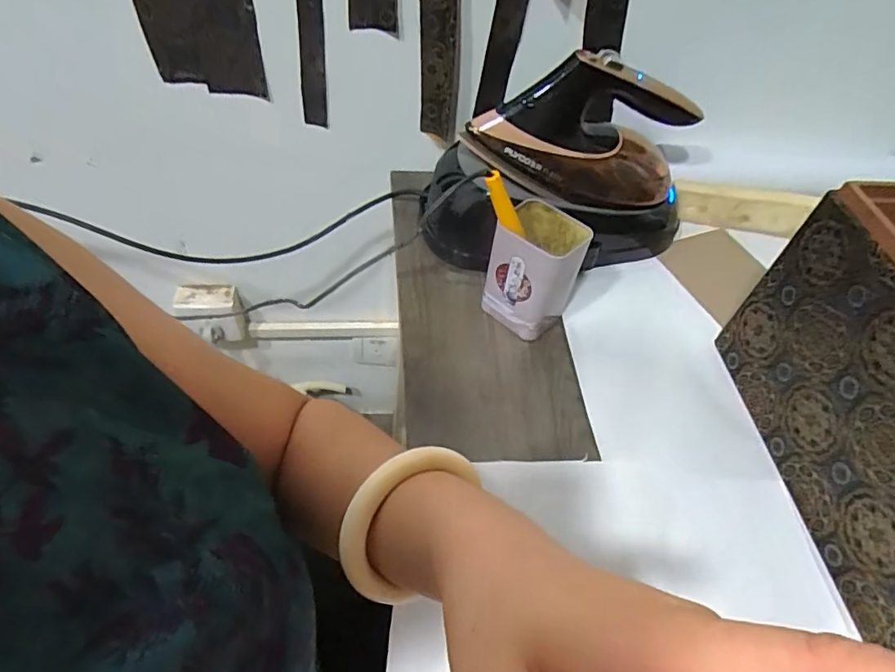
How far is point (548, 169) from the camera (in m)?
0.501
